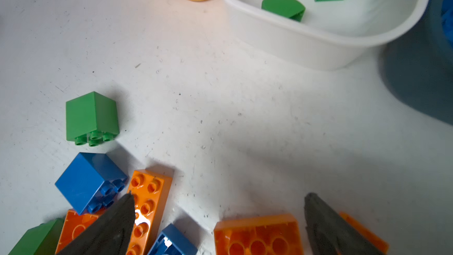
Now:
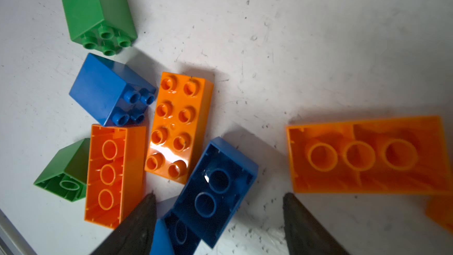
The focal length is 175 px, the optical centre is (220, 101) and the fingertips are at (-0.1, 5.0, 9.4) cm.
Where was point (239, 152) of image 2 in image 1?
[185, 238]
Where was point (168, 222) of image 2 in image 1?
out of view
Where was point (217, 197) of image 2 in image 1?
out of view
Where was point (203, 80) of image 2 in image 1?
[163, 180]
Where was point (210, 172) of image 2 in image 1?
out of view
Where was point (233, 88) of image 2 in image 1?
[186, 183]
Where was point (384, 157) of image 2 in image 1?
[271, 250]
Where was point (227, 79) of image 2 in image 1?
[182, 175]
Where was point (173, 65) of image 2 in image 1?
[143, 159]
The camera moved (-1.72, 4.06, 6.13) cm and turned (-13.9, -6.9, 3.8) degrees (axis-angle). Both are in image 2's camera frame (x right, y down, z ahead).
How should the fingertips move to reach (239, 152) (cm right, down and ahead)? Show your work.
Match in image 1: (185, 238)
Lens distortion: small, but non-square pixels can throw off triangulation
Estimated depth ≈ 11.4 cm
Right of the camera ≈ 1.3 cm
Down from the camera ≈ 3.1 cm
From the fingertips = (right, down, depth) − fingertips = (1.3, 3.1, 11.4) − (-0.1, 5.0, 9.4) = (1.4, -1.9, 2.0) cm
Between the fingers? no
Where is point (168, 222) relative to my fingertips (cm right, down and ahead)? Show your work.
Match in image 1: out of view, so can't triangulate
Estimated depth ≈ 10.9 cm
Right of the camera ≈ -3.2 cm
Down from the camera ≈ 7.0 cm
From the fingertips = (right, down, depth) − fingertips = (-3.2, 7.0, 10.9) − (-0.1, 5.0, 9.4) = (-3.1, 2.0, 1.5) cm
Between the fingers? no
